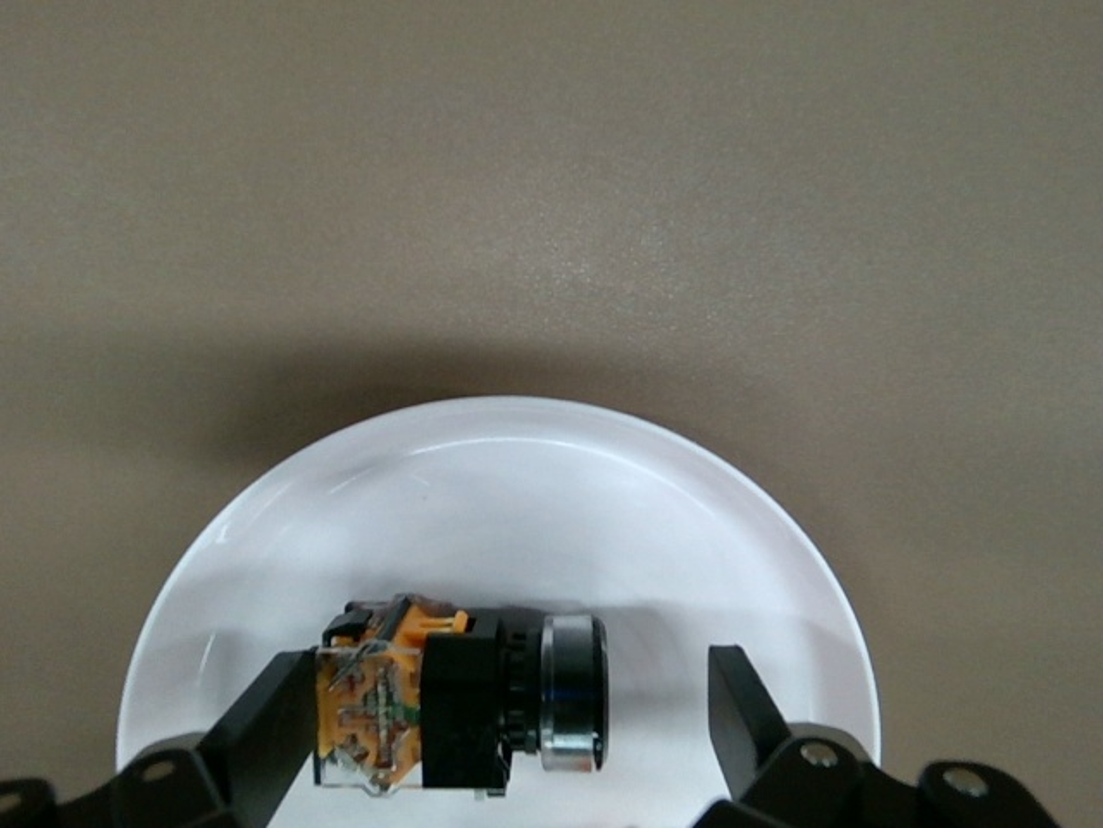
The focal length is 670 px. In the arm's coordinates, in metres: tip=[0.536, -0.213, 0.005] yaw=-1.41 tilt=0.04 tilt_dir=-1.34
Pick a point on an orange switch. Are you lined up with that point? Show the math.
Orange switch: pixel (457, 696)
Spot straight below the gripper: (511, 659)
Gap right in the picture: about -0.011 m
Gap up in the picture: about -0.002 m
Picture right, in the arm's axes = (cos(yaw), sin(yaw)) = (cos(-1.41), sin(-1.41)) = (0.160, -0.987)
Picture up, in the arm's axes = (-sin(yaw), cos(yaw)) = (0.987, 0.160)
Move = gap right * picture right + gap up * picture up = -0.011 * (0.160, -0.987) + (-0.002) * (0.987, 0.160) = (-0.004, 0.011) m
New position = tip + move = (0.536, -0.213) + (-0.004, 0.011) = (0.532, -0.202) m
Distance to move = sqrt((-0.004)^2 + 0.011^2) = 0.012 m
Lined up (within 0.02 m)? 0.012 < 0.02, so yes
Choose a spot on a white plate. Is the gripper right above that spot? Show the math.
White plate: pixel (500, 501)
Spot straight below the gripper: (511, 659)
Gap right in the picture: about -0.002 m
Gap up in the picture: about 0.038 m
Picture right, in the arm's axes = (cos(yaw), sin(yaw)) = (cos(-1.41), sin(-1.41)) = (0.160, -0.987)
Picture up, in the arm's axes = (-sin(yaw), cos(yaw)) = (0.987, 0.160)
Move = gap right * picture right + gap up * picture up = -0.002 * (0.160, -0.987) + 0.038 * (0.987, 0.160) = (0.037, 0.008) m
New position = tip + move = (0.536, -0.213) + (0.037, 0.008) = (0.573, -0.205) m
Distance to move = sqrt(0.037^2 + 0.008^2) = 0.038 m
Lined up (within 0.02 m)? 0.038 >= 0.02, so no
